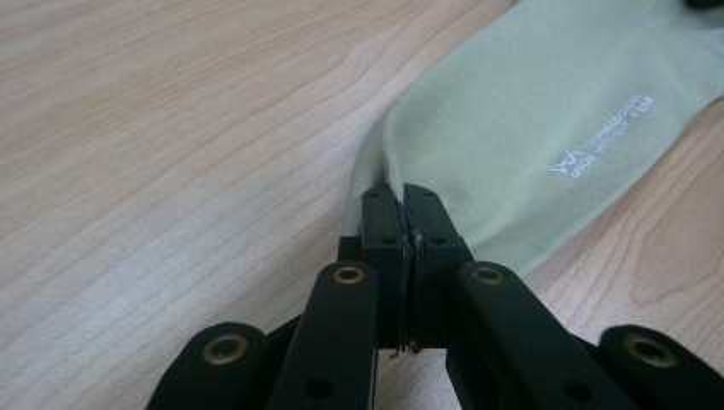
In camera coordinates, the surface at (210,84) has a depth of 13.1 cm.
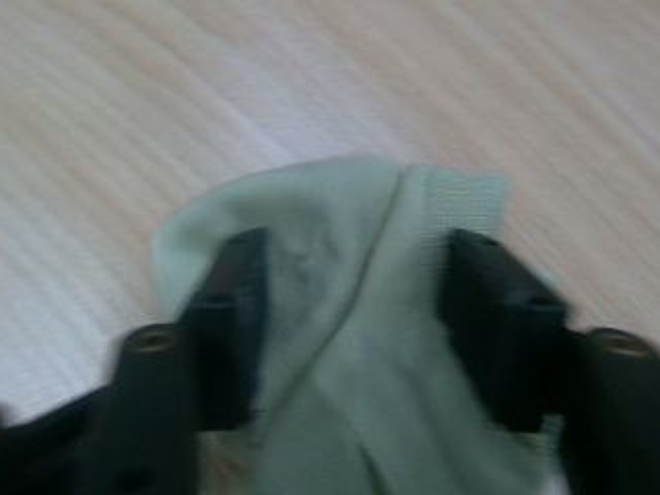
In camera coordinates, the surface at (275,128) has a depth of 12.8 cm.
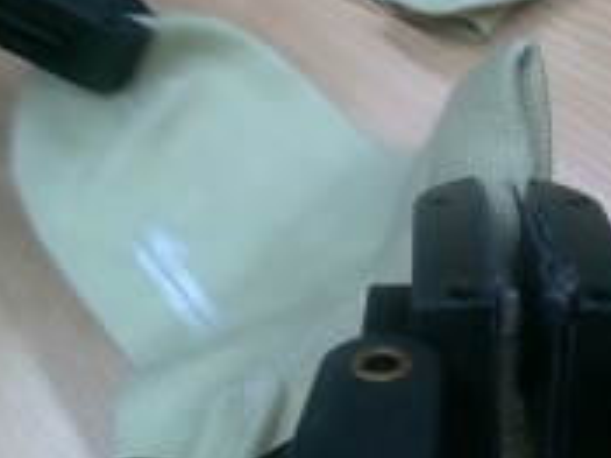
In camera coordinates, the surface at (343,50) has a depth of 28.1 cm.
